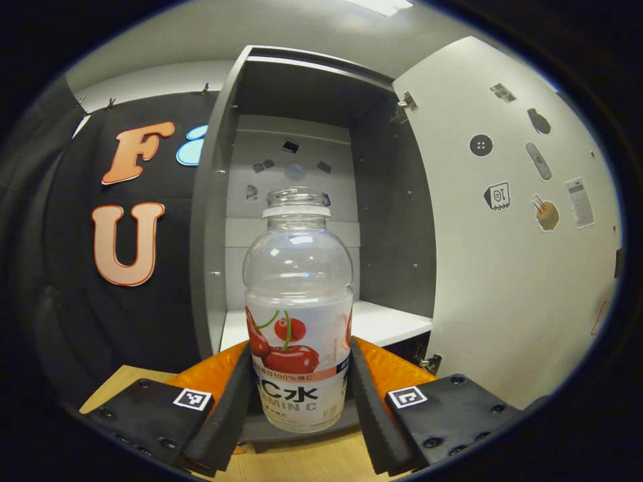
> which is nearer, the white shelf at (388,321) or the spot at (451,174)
the spot at (451,174)
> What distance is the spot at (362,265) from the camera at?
0.563 meters
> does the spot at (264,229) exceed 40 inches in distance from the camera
no
